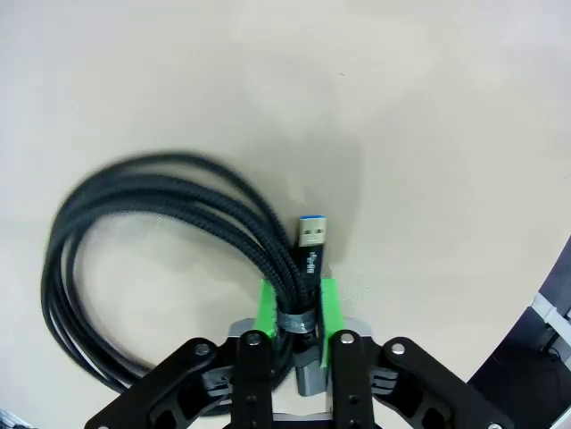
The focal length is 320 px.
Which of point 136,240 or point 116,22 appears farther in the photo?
point 136,240

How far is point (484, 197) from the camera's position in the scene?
0.476ft

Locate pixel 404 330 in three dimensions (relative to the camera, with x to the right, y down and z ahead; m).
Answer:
(0.068, 0.063, 0.172)

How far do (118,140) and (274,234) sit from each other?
0.264 ft

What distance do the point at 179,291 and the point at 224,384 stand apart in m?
0.068

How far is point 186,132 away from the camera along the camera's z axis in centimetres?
12.6

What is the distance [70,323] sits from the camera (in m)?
0.150

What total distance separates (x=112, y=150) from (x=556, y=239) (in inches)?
10.25

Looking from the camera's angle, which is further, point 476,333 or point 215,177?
point 476,333

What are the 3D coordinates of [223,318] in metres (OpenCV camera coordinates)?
(-0.033, 0.050, 0.160)

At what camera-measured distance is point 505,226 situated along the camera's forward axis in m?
0.152

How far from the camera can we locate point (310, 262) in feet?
0.470

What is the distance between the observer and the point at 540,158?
5.47 inches

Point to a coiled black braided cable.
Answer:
[161, 259]

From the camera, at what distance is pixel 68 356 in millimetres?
168

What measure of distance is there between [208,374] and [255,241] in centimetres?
5.9

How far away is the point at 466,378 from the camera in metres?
0.198

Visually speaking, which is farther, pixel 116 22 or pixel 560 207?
pixel 560 207
